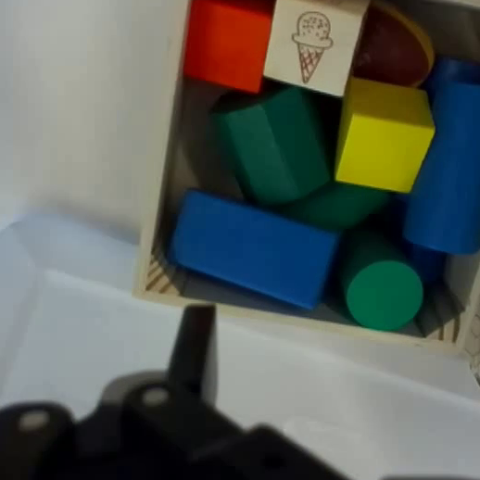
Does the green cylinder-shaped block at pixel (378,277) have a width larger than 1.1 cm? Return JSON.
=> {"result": true}
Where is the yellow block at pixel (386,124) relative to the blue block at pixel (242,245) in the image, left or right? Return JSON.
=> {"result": "right"}
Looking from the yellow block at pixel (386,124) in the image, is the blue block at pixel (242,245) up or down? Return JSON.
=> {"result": "down"}
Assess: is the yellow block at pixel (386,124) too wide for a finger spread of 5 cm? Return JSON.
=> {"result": false}
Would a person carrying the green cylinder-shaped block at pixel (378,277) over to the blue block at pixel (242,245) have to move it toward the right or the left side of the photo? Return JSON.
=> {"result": "left"}
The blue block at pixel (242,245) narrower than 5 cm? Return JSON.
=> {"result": true}
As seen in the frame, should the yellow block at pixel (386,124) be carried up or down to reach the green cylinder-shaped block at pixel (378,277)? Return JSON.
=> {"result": "down"}
